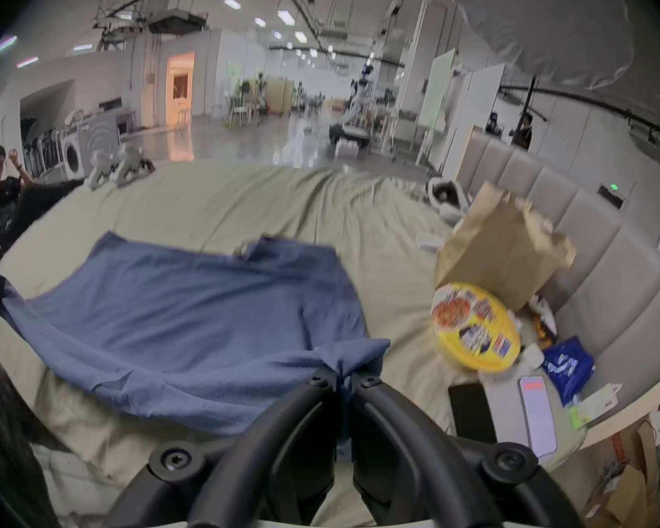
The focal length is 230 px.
More than 100 centimetres between the camera and the point at 157,193? (Y/N)
N
What depth would a depth sensor at the camera report for the point at 332,170? Spell it out.
ninety-seven centimetres
Need depth of the point at 302,129 from the camera. Spell it out.
four hundred forty-nine centimetres
what depth is the point at 415,170 at
Spell it out.
three hundred nineteen centimetres
Camera distance of the point at 199,201? Spell it out.
sixty-two centimetres
Seen from the camera, which is farther off, the point at 467,378 or the point at 218,203?
the point at 218,203
How far are the point at 332,170 and the point at 302,129 from each other? Spell it out.
four hundred thirty-seven centimetres
